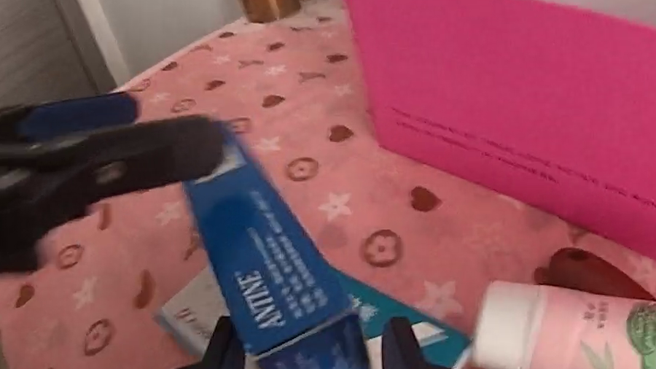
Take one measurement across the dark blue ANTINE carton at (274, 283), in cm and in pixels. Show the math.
Actual size ≈ 2.5 cm
Edges: (228, 308), (324, 258)
Apparent size = sqrt((324 - 228)^2 + (308 - 258)^2) = 108 px
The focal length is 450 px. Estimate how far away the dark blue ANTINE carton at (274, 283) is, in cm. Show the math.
Depth = focal length * actual size / apparent size = 450 * 2.5 / 108 = 10.4 cm
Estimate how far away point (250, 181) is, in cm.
13.6
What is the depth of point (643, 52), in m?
0.112
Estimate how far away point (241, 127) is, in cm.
31.2
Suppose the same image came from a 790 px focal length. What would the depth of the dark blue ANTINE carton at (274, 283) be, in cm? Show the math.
Depth = focal length * actual size / apparent size = 790 * 2.5 / 108 = 18.3 cm
